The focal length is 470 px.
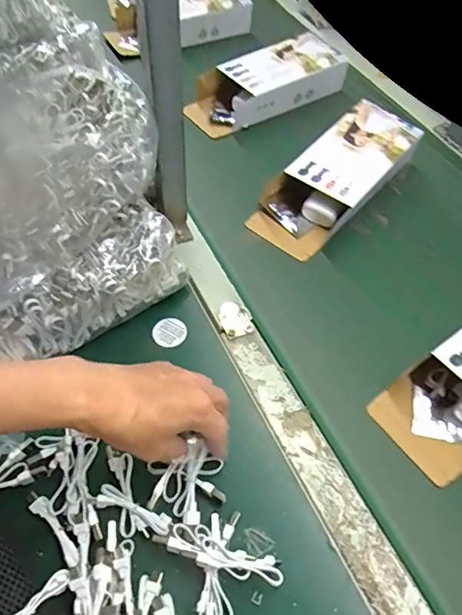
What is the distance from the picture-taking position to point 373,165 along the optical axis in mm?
582

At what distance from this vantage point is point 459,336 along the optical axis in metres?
0.447

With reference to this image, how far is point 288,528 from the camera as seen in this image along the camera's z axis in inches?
15.21

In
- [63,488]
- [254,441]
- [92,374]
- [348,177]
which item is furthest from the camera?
[348,177]

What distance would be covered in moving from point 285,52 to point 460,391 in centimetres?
56.7

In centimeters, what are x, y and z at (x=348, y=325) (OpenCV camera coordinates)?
(16.1, 2.5, 64.7)

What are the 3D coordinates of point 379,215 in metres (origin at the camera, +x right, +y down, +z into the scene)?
(0.190, -0.118, 0.605)

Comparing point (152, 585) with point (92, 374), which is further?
point (152, 585)

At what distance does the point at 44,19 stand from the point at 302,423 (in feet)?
1.535

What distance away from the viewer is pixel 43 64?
47.2 cm

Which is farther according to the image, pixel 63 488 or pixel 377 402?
pixel 377 402

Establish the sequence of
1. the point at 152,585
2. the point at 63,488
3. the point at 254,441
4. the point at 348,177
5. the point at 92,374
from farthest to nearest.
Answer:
the point at 348,177 > the point at 254,441 > the point at 63,488 > the point at 152,585 > the point at 92,374

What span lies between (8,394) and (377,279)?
1.587ft

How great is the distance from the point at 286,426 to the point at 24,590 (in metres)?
0.241

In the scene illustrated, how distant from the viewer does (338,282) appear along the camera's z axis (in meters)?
0.646

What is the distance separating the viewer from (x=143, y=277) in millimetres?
456

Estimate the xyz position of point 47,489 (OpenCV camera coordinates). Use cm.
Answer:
(-15.3, 15.2, 39.4)

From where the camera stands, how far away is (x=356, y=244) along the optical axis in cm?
62.5

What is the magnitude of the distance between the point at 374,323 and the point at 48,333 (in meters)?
0.411

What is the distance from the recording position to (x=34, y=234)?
0.401 m

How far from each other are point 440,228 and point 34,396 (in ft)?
1.699

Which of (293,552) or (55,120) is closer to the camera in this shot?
(293,552)

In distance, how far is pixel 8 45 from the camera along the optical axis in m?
0.458
